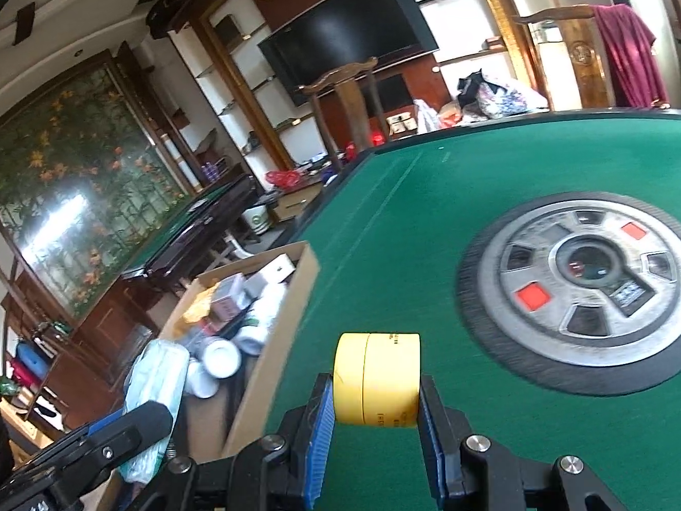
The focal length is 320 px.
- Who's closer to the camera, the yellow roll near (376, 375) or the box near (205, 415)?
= yellow roll
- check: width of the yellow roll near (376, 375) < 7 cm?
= Yep.
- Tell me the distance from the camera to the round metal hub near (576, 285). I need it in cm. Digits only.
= 20.5
